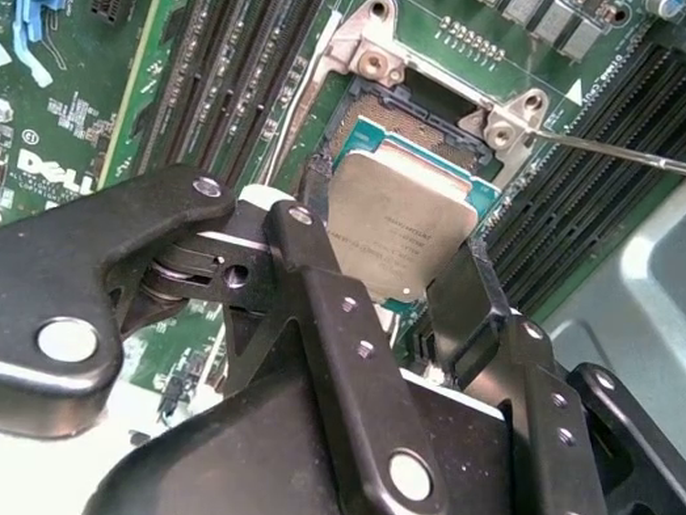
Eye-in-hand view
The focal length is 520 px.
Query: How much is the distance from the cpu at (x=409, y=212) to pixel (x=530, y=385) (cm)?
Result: 6.4
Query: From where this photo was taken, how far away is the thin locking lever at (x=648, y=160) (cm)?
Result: 12.0
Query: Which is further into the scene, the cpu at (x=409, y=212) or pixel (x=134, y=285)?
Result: cpu at (x=409, y=212)
